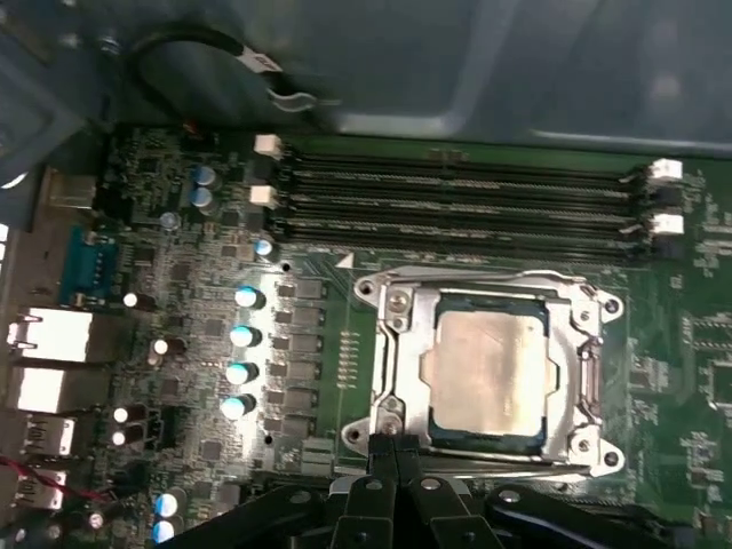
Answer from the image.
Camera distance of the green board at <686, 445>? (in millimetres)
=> The depth is 165mm.
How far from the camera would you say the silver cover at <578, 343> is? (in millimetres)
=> Approximately 166mm.
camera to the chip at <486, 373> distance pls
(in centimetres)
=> About 16.3cm.
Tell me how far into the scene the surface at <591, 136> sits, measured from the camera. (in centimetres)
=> It's roughly 17.5cm from the lens.
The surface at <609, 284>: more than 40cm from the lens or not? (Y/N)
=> N
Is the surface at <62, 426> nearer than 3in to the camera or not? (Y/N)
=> N
